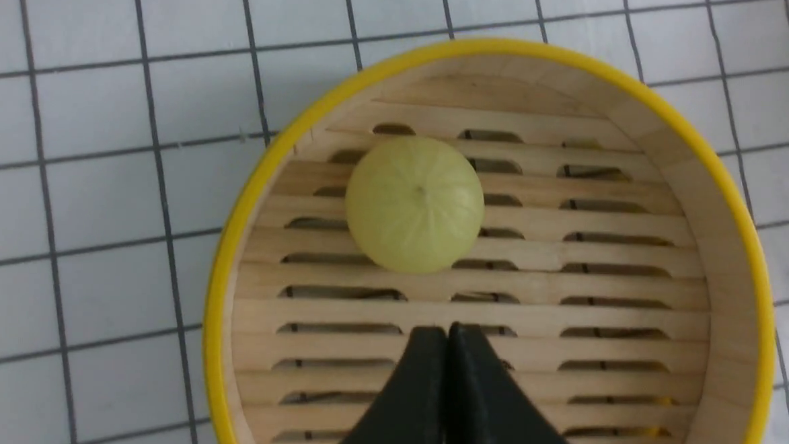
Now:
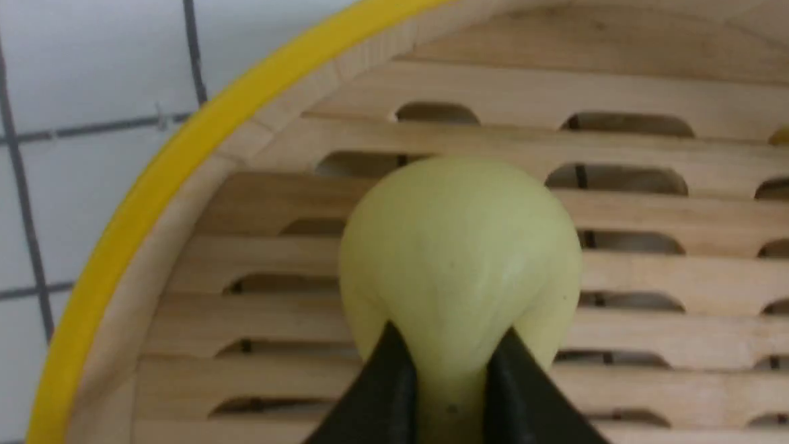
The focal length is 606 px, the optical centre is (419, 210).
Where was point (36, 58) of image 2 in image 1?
[171, 101]
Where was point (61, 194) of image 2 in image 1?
[184, 178]
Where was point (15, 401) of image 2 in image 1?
[154, 299]
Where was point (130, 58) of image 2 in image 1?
[224, 101]
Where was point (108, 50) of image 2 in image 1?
[212, 97]
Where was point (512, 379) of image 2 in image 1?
on the gripper
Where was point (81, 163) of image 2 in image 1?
[196, 160]
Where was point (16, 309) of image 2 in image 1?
[156, 244]
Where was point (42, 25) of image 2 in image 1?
[174, 83]
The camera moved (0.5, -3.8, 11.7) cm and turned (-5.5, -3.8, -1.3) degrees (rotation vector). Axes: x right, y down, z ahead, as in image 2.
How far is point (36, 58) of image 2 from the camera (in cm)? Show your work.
In image 1: (171, 101)
Lens distortion: small
With the camera's turn undone = (171, 101) rotated by (5.5, 3.8, 1.3) degrees = (215, 38)
Disparity in x = 215 - 36 = 179 px
Pixels from centre = 215 - 419 = -204 px
Depth = (focal length * move right - pixels from centre * move ahead) / disparity = (606 * 0.5 - (-204) * 11.7) / 179 = (303 - (-2386.8)) / 179 = 2689.8 / 179 = 15.0 cm
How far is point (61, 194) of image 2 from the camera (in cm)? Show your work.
In image 1: (184, 178)
Lens distortion: small
With the camera's turn undone = (184, 178) rotated by (5.5, 3.8, 1.3) degrees = (228, 116)
Disparity in x = 228 - 61 = 167 px
Pixels from centre = 228 - 419 = -191 px
Depth = (focal length * move right - pixels from centre * move ahead) / disparity = (606 * 0.5 - (-191) * 11.7) / 167 = (303 - (-2234.7)) / 167 = 2537.7 / 167 = 15.2 cm
